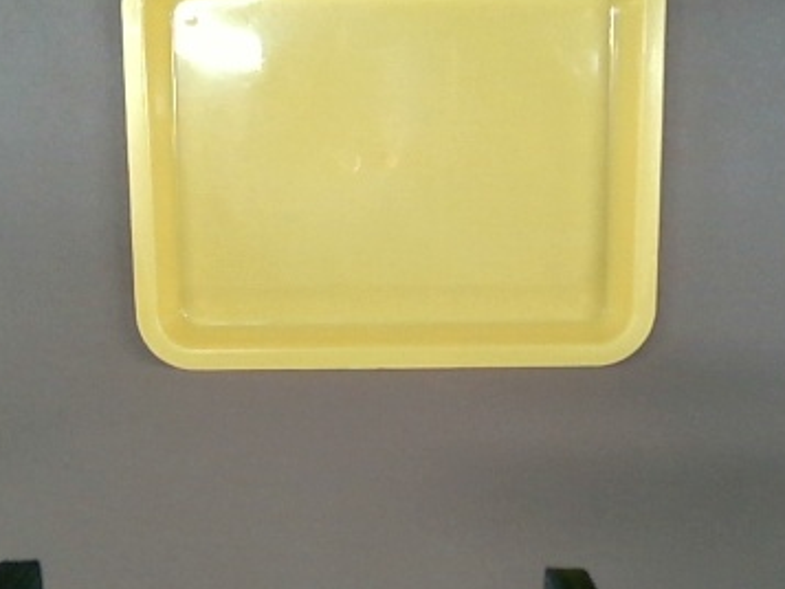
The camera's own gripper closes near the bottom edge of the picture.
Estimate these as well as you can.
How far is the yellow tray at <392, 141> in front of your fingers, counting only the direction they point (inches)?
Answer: 16.1 in
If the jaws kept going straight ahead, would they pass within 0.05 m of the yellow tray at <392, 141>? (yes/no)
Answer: no
